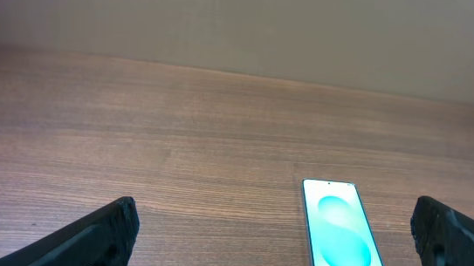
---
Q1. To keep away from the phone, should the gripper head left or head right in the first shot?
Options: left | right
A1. left

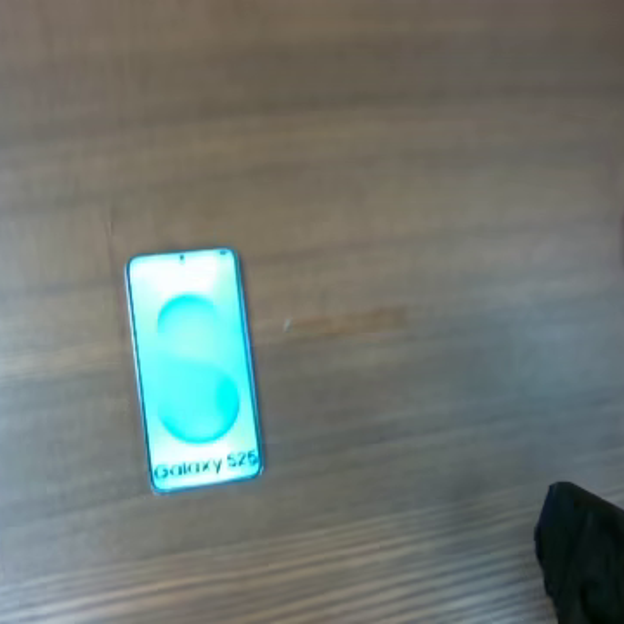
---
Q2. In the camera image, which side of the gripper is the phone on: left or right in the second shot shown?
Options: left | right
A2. left

